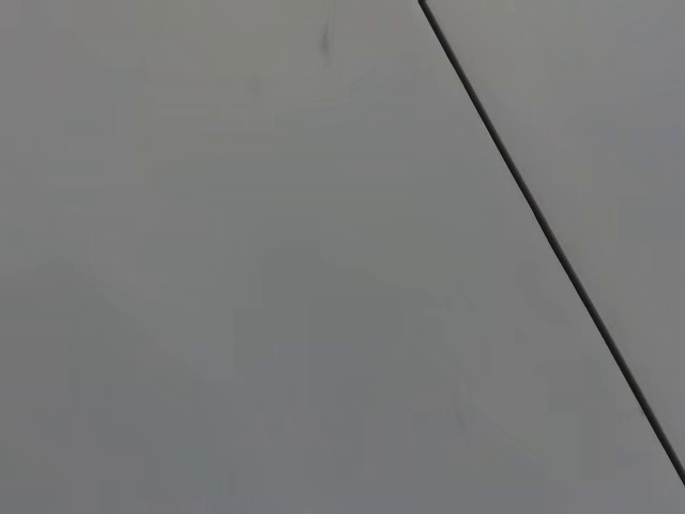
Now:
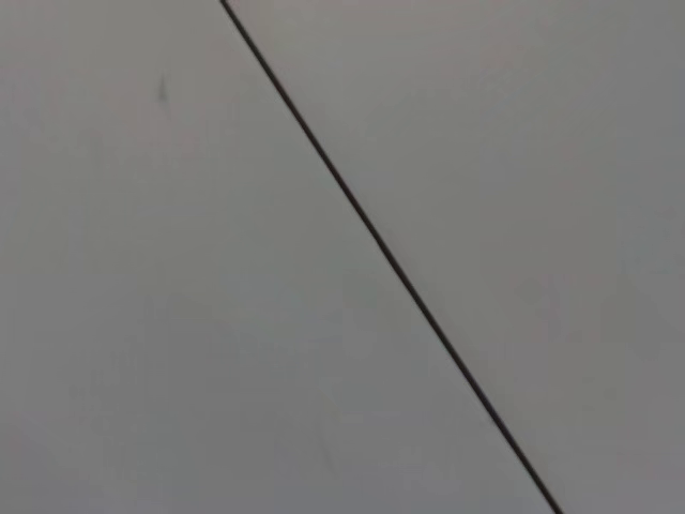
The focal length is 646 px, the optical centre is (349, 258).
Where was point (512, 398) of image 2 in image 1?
[664, 390]
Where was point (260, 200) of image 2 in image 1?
[412, 159]
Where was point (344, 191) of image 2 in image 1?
[500, 155]
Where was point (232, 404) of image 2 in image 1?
[369, 359]
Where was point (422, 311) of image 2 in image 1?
[573, 288]
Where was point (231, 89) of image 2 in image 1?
[392, 41]
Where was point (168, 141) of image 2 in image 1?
[325, 93]
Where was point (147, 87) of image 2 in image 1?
[309, 36]
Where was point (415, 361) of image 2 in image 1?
[561, 339]
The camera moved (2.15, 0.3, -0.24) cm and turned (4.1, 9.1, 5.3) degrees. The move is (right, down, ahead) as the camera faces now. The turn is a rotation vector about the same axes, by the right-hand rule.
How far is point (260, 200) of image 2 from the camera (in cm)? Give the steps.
Same point in image 1: (412, 159)
Lens distortion: small
Without the rotation = (412, 159) rotated by (-4.1, -9.1, -5.3) degrees = (302, 205)
Shift in x = 302 − 260 = 42 px
Pixels from centre = 302 − 349 = -47 px
Depth = (focal length × move right − pixels from centre × move ahead) ÷ shift = (646 × 2.15 − (-47) × (-0.24)) ÷ 42 = (1388.9 − 11.28) ÷ 42 = 1377.62 ÷ 42 = 32.8 cm
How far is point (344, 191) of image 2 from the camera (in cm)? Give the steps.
Same point in image 1: (500, 155)
Lens distortion: small
Without the rotation = (500, 155) rotated by (-4.1, -9.1, -5.3) degrees = (386, 195)
Shift in x = 386 − 344 = 42 px
Pixels from centre = 386 − 349 = 37 px
Depth = (focal length × move right − pixels from centre × move ahead) ÷ shift = (646 × 2.15 − 37 × (-0.24)) ÷ 42 = (1388.9 − (-8.88)) ÷ 42 = 1397.78 ÷ 42 = 33.3 cm
